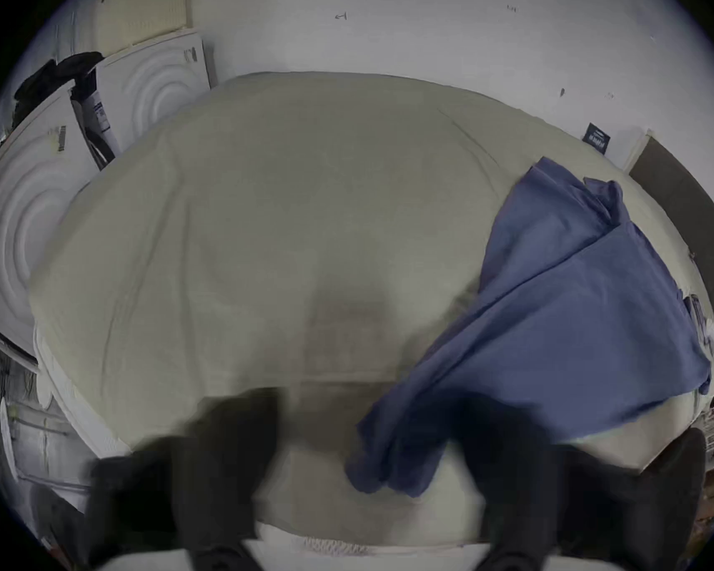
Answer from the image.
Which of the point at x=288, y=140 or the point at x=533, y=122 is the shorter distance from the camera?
the point at x=288, y=140
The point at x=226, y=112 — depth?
36.4 cm
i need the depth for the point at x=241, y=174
22.2 cm
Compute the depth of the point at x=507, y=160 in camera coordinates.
26.5 cm
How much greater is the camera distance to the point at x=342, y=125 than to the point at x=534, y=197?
7.7 cm
